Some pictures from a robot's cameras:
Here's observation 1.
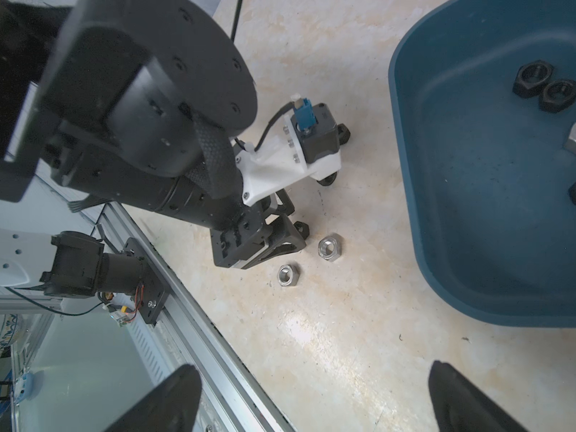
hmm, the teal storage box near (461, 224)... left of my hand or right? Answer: right
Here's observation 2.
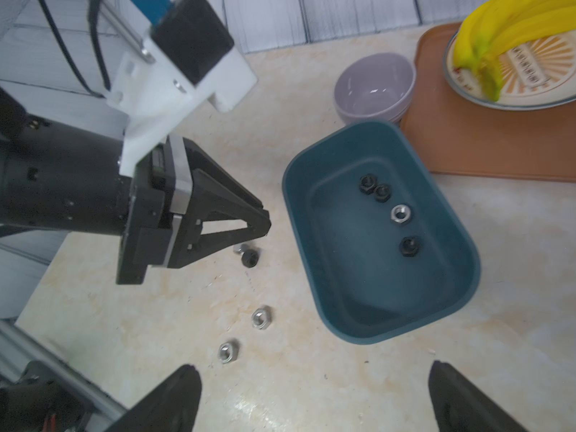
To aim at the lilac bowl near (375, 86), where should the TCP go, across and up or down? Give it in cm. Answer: right: 9.2, up: 10.7
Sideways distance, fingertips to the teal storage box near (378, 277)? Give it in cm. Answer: right: 7.6
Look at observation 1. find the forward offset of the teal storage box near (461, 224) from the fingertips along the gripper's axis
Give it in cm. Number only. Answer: 13.3
